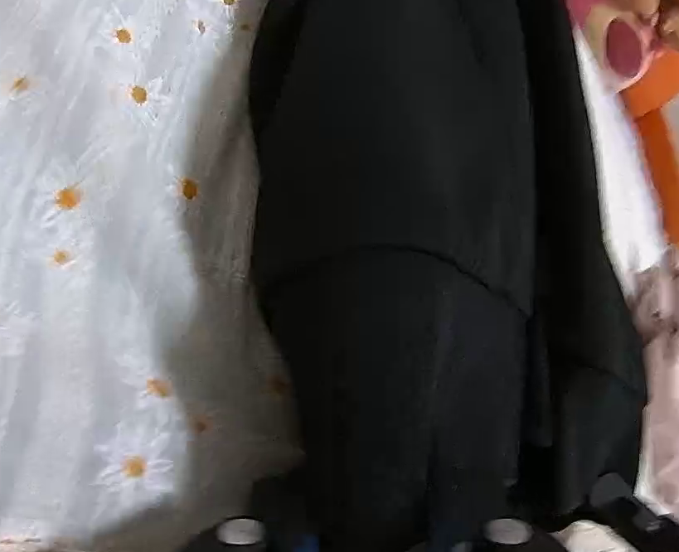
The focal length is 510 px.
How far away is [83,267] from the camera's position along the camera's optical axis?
9.6cm

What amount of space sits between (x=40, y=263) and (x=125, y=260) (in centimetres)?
2.0

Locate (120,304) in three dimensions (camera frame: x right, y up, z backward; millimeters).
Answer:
(-47, -6, -102)

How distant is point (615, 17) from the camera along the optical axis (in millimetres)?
860

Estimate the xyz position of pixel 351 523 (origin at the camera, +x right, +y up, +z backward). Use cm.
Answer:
(0.2, -5.1, -9.6)

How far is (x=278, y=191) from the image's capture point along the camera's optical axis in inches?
5.14

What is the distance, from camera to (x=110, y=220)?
0.10 meters

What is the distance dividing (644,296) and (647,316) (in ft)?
0.14

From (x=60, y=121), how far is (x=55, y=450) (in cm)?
6.8

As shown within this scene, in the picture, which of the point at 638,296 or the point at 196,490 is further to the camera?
the point at 638,296

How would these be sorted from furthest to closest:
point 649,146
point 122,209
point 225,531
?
point 649,146, point 122,209, point 225,531

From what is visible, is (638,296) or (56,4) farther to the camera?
(638,296)

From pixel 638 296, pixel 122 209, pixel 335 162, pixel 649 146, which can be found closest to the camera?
pixel 122 209

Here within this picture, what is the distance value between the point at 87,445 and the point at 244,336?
50 mm

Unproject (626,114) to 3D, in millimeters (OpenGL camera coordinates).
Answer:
(849, 499, -1306)

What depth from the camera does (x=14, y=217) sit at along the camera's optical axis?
0.09 metres

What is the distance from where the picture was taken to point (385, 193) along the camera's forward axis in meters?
0.12

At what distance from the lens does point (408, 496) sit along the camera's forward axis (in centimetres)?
9.9

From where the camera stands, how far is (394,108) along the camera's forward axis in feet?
0.45

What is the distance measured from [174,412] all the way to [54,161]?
61mm

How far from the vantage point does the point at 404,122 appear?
5.27 inches

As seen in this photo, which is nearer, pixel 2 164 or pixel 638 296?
pixel 2 164

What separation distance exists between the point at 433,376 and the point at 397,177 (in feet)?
0.16
